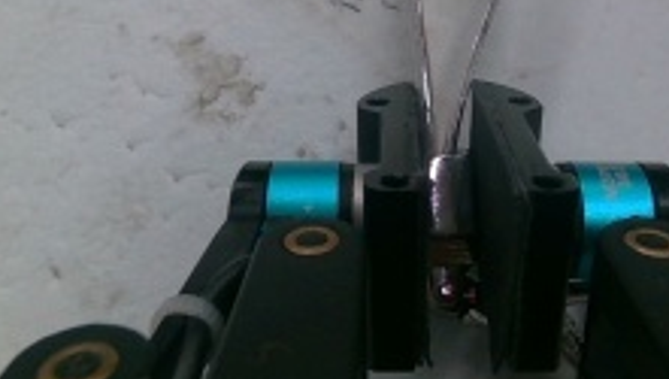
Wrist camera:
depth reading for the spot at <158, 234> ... 118 millimetres
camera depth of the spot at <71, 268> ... 117 millimetres
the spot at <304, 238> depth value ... 77 millimetres
